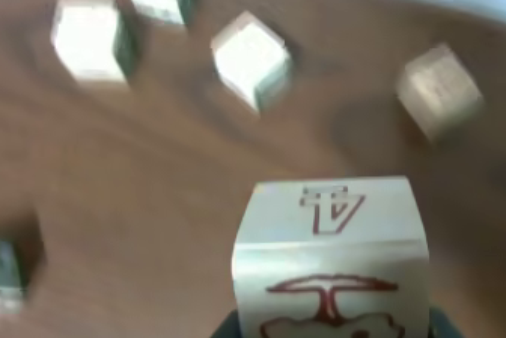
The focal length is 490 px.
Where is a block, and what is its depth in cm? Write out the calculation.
Location: (330, 255)
Edges: (234, 288), (426, 288)
Size in pixels = 426 - 234 = 192 px
Real size ≈ 3.1 cm
Distance from the camera = focal length · real size / size in pixels = 490 · 3.1 / 192 = 7.9 cm
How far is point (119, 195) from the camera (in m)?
0.269
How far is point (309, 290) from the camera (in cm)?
7.9
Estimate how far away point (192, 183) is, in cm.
27.4
